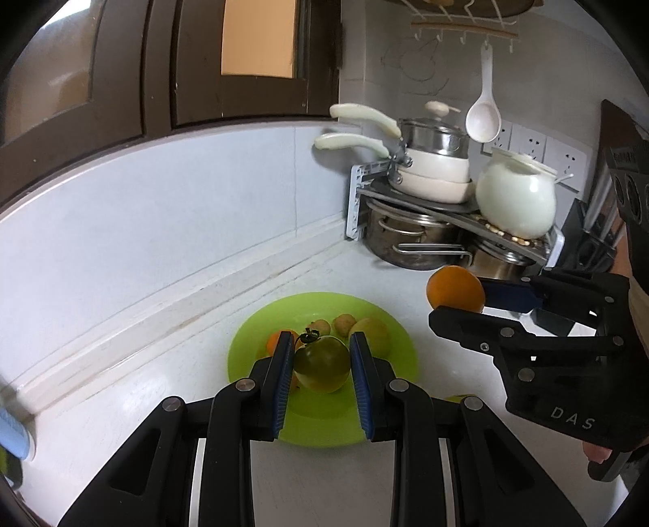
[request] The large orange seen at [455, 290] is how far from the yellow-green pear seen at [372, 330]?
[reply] 155 mm
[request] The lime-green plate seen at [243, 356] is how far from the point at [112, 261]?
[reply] 199 mm
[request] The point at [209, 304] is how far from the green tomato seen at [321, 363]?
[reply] 290 mm
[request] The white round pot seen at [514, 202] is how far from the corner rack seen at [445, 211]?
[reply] 123 mm
